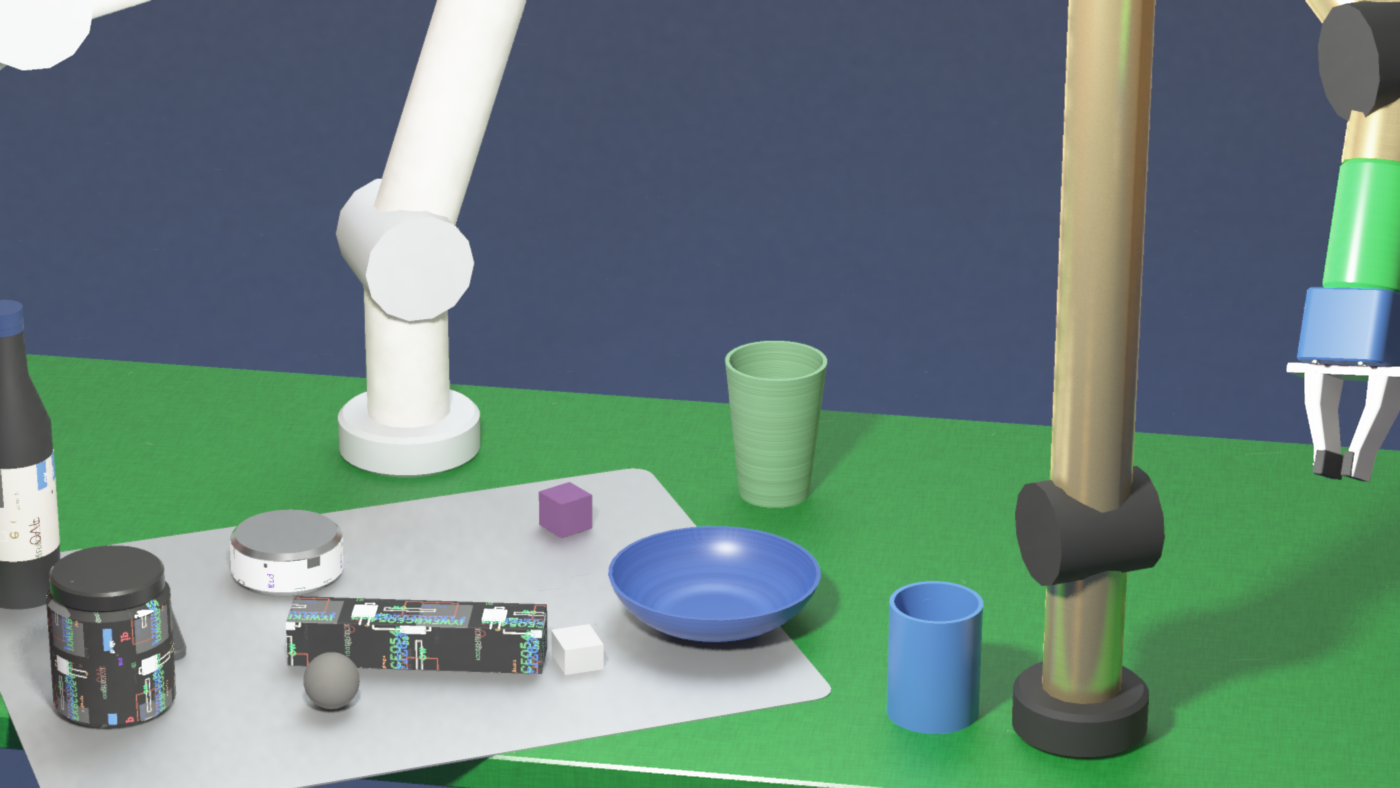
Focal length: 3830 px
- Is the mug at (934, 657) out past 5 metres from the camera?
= no
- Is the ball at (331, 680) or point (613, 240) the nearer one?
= ball at (331, 680)
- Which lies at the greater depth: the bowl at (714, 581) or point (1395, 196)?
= bowl at (714, 581)
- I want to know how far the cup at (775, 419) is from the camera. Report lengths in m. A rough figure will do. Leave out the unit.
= 3.0
